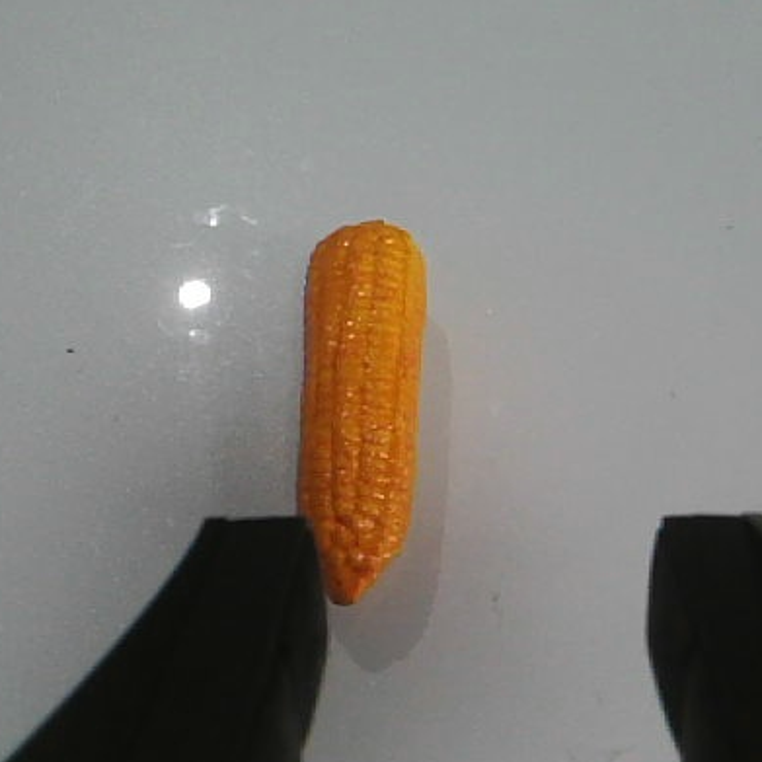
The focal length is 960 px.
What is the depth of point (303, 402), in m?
0.333
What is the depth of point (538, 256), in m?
0.401
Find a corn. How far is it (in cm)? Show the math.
Position in the image: (363, 404)
Edges: (354, 603), (368, 223)
Apparent span = √((368 − 354)² + (603 − 223)²) = 380 px
Physical span ≈ 13.4 cm
Depth = focal length × physical span / apparent span = 960 × 13.4 / 380 = 33.9 cm
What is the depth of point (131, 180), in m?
0.407
